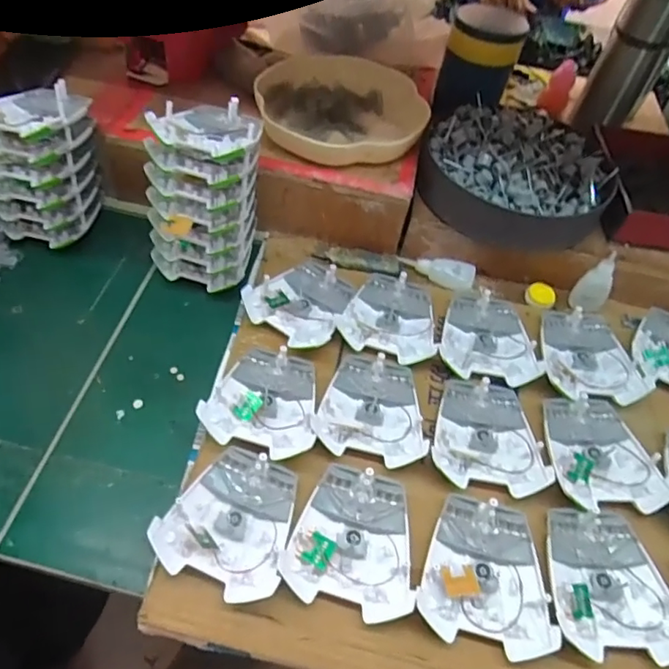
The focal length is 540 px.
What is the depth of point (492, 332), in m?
0.559
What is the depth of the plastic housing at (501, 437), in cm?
49.5
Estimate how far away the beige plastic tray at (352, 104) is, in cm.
64.2
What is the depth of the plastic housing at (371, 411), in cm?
50.4
